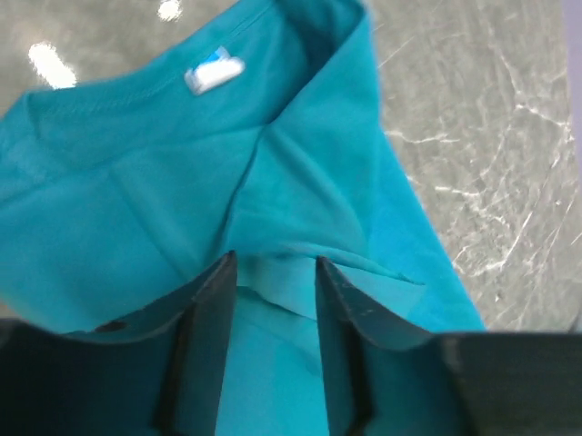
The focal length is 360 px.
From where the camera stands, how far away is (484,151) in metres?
0.364

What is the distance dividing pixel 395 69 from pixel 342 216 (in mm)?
136

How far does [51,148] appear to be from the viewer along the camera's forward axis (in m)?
0.148

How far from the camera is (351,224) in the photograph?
0.217 metres

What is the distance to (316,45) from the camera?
21.1 centimetres

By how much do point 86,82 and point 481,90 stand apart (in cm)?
34.7

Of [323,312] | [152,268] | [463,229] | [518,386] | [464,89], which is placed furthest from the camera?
[463,229]

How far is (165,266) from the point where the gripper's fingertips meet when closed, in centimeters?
6.4

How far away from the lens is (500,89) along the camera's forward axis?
1.221 feet

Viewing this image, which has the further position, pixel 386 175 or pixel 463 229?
pixel 463 229

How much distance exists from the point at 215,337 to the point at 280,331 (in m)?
0.124

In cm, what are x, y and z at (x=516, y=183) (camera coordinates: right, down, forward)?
(27.0, -4.3, 41.9)

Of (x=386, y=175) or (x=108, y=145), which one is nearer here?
(x=108, y=145)

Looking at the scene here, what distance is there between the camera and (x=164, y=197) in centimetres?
17.5

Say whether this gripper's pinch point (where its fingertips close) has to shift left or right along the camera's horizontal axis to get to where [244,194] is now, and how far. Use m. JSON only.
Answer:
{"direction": "left", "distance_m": 0.019}

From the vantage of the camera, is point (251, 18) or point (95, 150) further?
point (251, 18)

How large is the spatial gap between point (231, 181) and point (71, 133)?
0.077 metres

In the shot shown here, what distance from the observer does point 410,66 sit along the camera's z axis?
0.921 ft

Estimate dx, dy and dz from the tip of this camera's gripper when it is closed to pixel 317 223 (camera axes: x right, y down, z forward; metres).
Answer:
(0.023, -0.016, 0.062)

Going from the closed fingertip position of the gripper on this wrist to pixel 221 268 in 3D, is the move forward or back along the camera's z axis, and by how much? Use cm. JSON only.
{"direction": "back", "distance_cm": 2.5}

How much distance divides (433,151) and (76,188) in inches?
10.74

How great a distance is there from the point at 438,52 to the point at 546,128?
25.8 centimetres

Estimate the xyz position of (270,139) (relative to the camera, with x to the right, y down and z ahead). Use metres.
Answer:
(-0.011, -0.045, 0.196)

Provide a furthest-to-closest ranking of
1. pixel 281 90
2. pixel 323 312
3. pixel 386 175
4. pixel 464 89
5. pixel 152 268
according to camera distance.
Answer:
pixel 464 89 → pixel 386 175 → pixel 281 90 → pixel 152 268 → pixel 323 312

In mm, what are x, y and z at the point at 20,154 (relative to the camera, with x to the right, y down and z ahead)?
(-108, -26, 141)

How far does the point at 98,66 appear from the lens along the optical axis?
15.5 centimetres

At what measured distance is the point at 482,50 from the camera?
0.342 m
